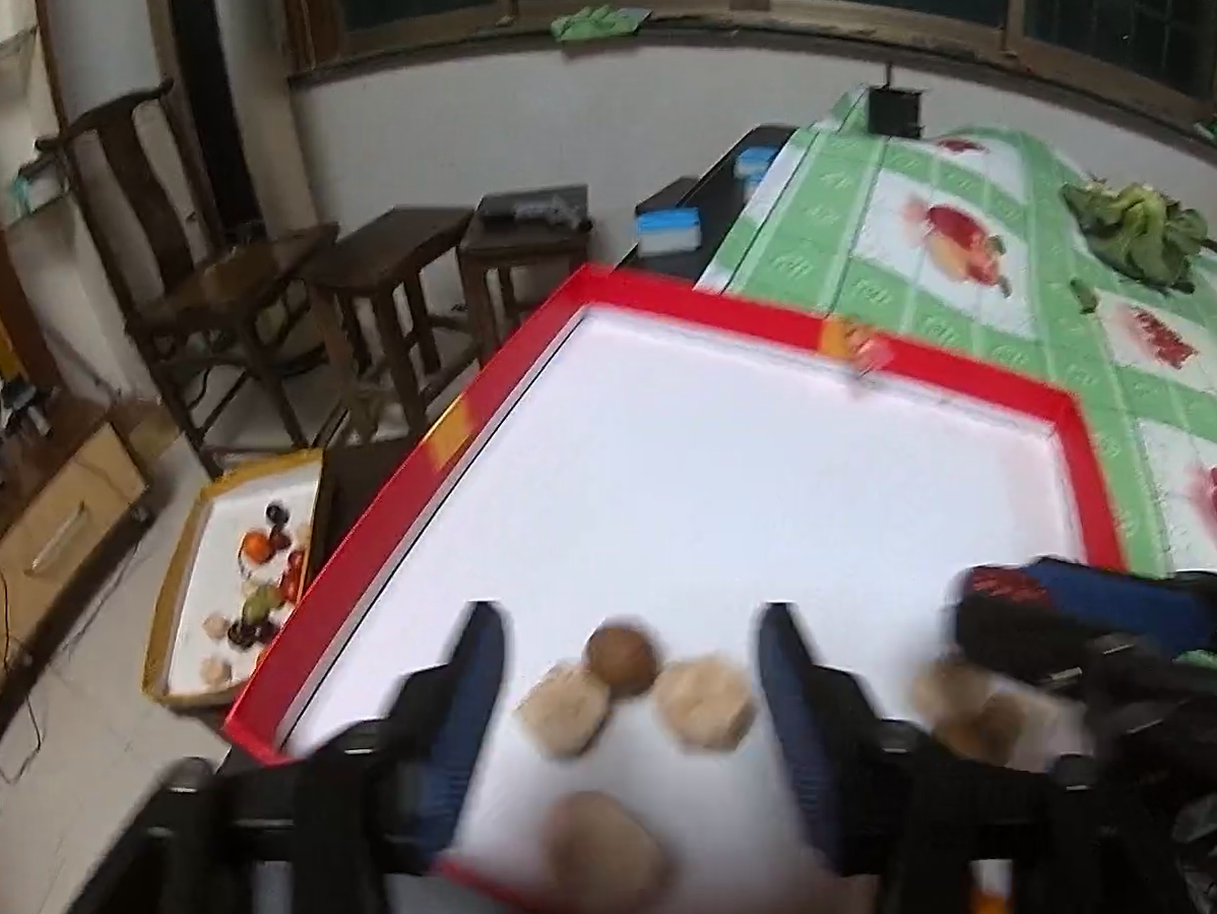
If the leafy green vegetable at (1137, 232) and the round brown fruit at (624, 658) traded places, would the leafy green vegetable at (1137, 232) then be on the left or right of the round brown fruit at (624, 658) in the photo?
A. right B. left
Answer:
B
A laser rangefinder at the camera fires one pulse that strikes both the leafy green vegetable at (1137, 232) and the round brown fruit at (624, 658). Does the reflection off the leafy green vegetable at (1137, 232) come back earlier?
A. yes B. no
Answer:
B
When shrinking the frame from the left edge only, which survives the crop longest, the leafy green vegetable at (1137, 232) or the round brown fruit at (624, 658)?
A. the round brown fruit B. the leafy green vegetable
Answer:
B
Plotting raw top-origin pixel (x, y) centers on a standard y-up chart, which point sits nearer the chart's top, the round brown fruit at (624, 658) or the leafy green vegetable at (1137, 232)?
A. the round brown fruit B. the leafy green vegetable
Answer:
A
